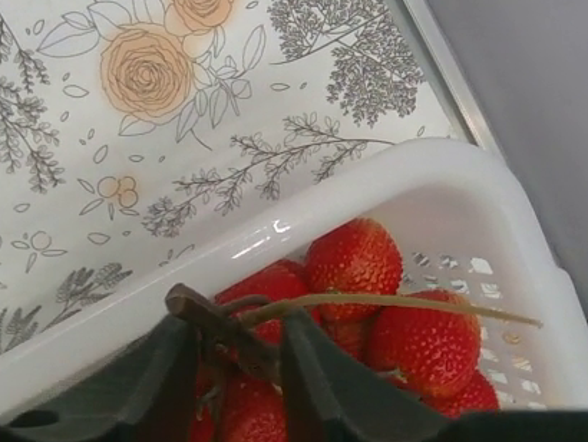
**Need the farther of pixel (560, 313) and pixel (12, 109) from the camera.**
pixel (12, 109)

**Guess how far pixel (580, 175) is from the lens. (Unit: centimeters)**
31.3

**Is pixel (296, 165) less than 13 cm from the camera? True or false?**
false

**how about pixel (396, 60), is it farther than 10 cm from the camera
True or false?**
true

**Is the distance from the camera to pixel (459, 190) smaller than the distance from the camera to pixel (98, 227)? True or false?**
true

